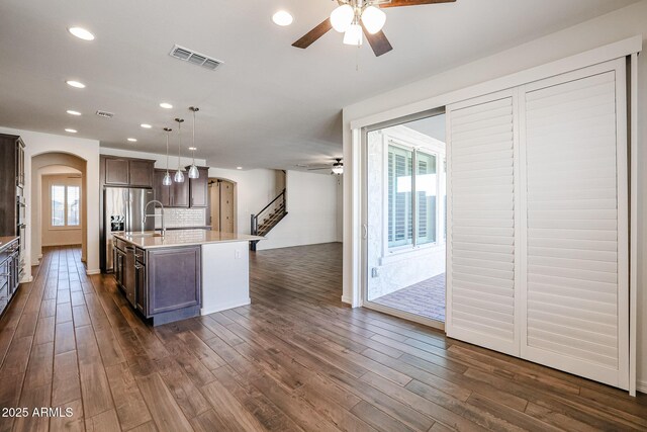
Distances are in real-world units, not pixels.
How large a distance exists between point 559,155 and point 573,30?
3.29 ft

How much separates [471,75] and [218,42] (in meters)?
2.43

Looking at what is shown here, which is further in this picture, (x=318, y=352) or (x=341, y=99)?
(x=341, y=99)

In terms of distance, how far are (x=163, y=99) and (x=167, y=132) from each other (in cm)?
170

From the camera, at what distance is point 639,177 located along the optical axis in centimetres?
211

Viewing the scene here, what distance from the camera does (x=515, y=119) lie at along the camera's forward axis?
2586mm

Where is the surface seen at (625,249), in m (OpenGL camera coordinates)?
(2.19, -0.24, -2.10)

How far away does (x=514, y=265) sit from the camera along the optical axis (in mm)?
2602

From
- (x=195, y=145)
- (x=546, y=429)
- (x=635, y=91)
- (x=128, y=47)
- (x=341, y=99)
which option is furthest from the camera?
(x=195, y=145)

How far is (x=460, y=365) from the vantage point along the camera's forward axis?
246cm

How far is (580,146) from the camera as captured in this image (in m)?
2.27

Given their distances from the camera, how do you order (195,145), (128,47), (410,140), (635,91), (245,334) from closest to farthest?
(635,91) → (128,47) → (245,334) → (410,140) → (195,145)

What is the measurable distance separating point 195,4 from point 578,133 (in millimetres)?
3049

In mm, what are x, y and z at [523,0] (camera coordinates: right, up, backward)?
(1400, 1510, -2031)

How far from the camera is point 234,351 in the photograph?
107 inches

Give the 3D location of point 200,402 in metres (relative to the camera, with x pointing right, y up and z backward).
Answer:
(-0.84, -1.28, -1.99)

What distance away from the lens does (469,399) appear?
79.4 inches

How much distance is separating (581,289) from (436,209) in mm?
3443

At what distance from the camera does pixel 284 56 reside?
9.09ft

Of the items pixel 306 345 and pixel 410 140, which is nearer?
pixel 306 345

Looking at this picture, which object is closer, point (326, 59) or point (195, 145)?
point (326, 59)

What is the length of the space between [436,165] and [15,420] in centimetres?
601

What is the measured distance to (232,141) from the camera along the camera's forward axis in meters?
6.04
